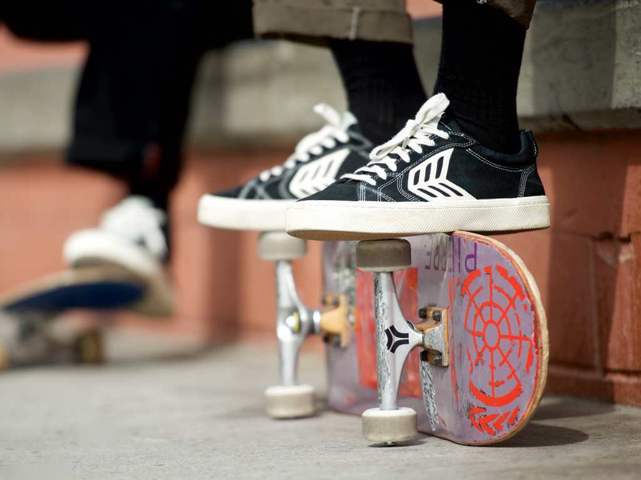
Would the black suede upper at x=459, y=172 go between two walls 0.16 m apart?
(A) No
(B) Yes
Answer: B
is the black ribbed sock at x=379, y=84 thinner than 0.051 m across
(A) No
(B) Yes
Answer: A
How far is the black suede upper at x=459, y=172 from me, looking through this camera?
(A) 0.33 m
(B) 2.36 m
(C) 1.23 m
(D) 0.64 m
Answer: C
